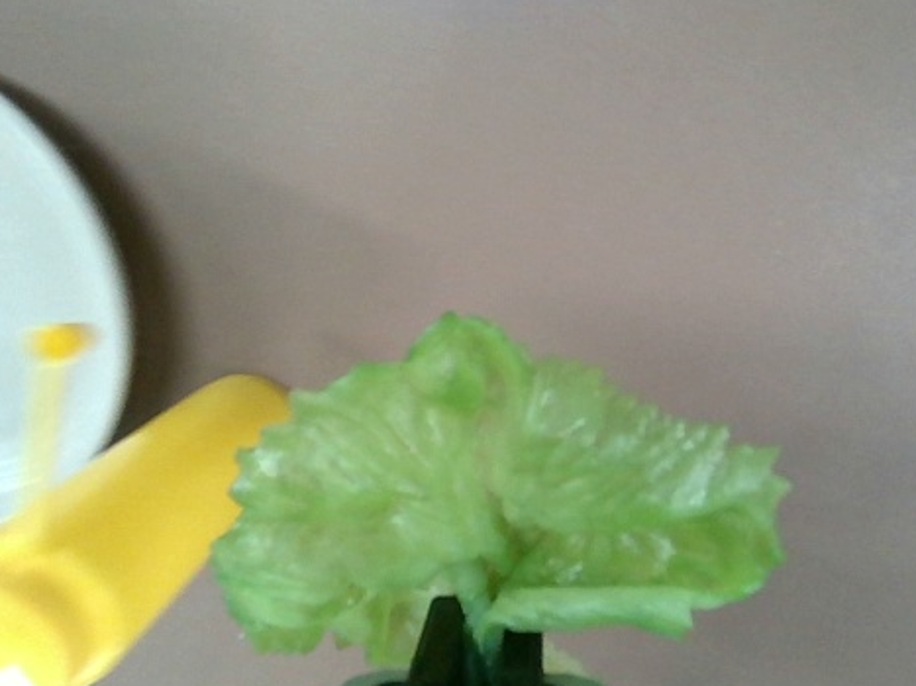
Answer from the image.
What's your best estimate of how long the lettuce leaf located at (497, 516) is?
Somewhere around 104 mm.
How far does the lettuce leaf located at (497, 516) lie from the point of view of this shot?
Depth: 139 mm.
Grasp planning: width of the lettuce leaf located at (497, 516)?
Probably around 59 mm.
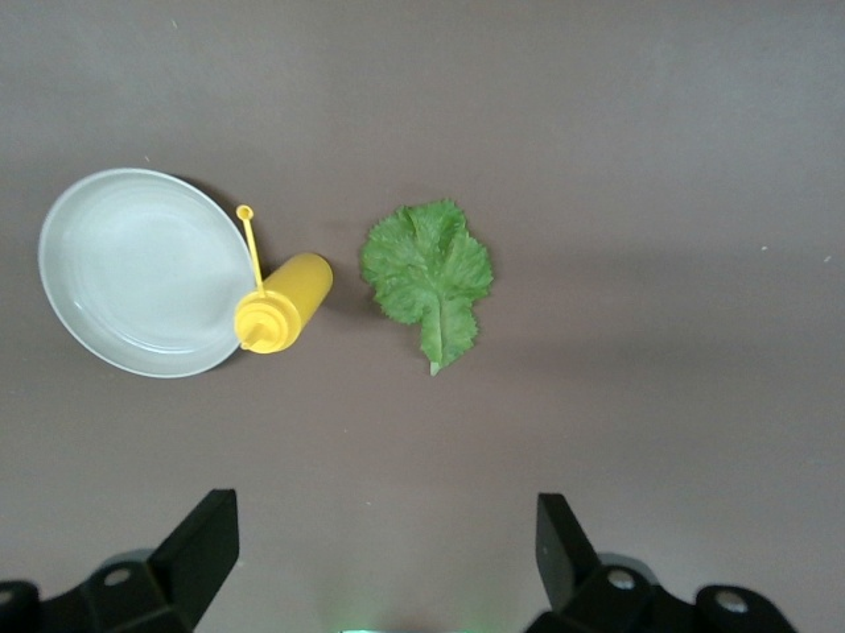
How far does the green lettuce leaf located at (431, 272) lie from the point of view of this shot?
Depth: 470 mm.
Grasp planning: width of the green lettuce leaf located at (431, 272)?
Probably around 110 mm.
